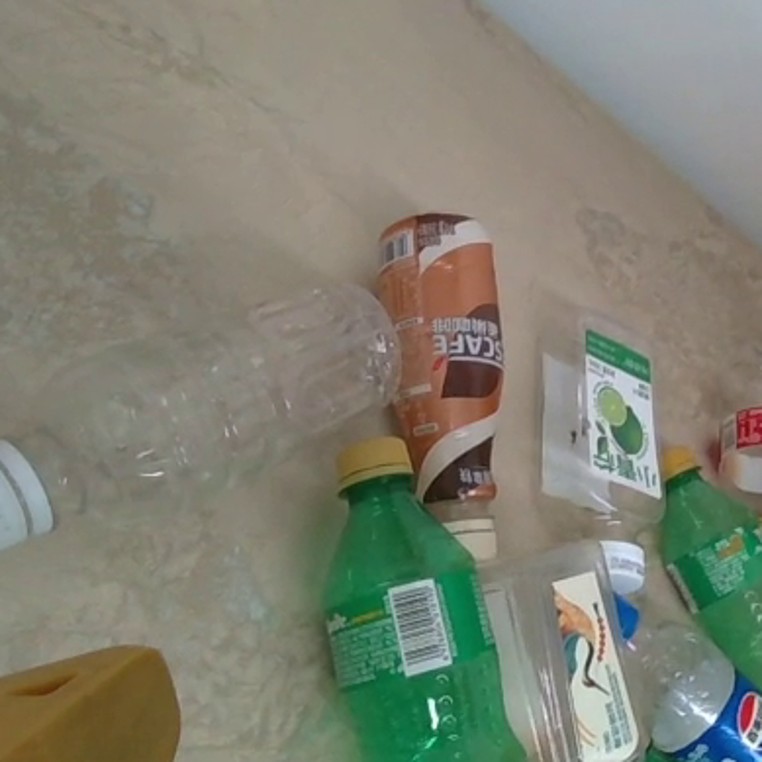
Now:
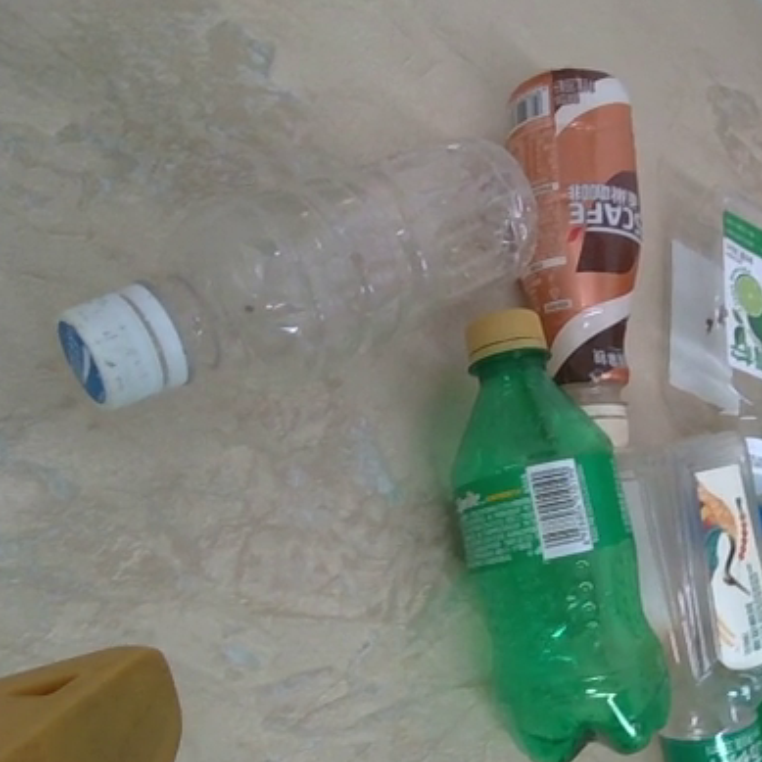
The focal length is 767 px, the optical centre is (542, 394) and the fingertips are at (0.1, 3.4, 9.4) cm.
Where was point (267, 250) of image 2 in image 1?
[131, 403]
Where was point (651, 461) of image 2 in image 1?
[511, 573]
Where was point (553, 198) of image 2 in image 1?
[418, 331]
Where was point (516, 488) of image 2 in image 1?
[379, 609]
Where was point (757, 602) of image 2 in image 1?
[616, 701]
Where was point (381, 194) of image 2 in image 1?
[246, 343]
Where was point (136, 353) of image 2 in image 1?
out of view
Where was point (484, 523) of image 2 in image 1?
[350, 645]
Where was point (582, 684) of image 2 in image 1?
out of view
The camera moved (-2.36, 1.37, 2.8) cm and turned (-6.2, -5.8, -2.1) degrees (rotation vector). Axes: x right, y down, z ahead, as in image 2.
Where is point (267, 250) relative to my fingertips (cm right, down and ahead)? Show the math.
Match in image 1: (131, 403)
Lens distortion: small
Without the rotation = (131, 403) rotated by (6.2, 5.8, 2.1) degrees = (226, 308)
Parallax in y = 308 - 250 = 58 px
Pixels from centre = 308 - 394 = -86 px
Depth = (focal length × move down - pixels from centre × move ahead) / parallax = (767 × 1.37 - (-86) × 2.8) / 58 = (1050.79 - (-240.8)) / 58 = 1291.59 / 58 = 22.3 cm
Right of the camera = (x - centre x) × depth / focal length = (267 - 542) × 22.3 / 767 = -8.0 cm
Down from the camera = (y - centre y) × depth / focal length = (250 - 394) × 22.3 / 767 = -4.2 cm
Offset = (right, down, depth) - fingertips = (-8.0, -4.2, 22.3) - (0.1, 3.4, 9.4) = (-8.1, -7.6, 12.9) cm
Between the fingers? no
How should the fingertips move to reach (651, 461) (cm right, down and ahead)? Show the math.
Match in image 1: (511, 573)
Lens distortion: small
Without the rotation = (511, 573) rotated by (6.2, 5.8, 2.1) degrees = (584, 488)
Parallax in x = 584 - 651 = -67 px
Pixels from centre = 584 - 542 = 42 px
Depth = (focal length × move right - pixels from centre × move ahead) / parallax = (767 × (-2.36) - 42 × 2.8) / (-67) = (-1810.12 - 117.6) / (-67) = -1927.72 / (-67) = 28.8 cm
Right of the camera = (x - centre x) × depth / focal length = (651 - 542) × 28.8 / 767 = 4.1 cm
Down from the camera = (y - centre y) × depth / focal length = (461 - 394) × 28.8 / 767 = 2.5 cm
Offset = (right, down, depth) - fingertips = (4.1, 2.5, 28.8) - (0.1, 3.4, 9.4) = (4.0, -0.9, 19.4) cm
Between the fingers? no
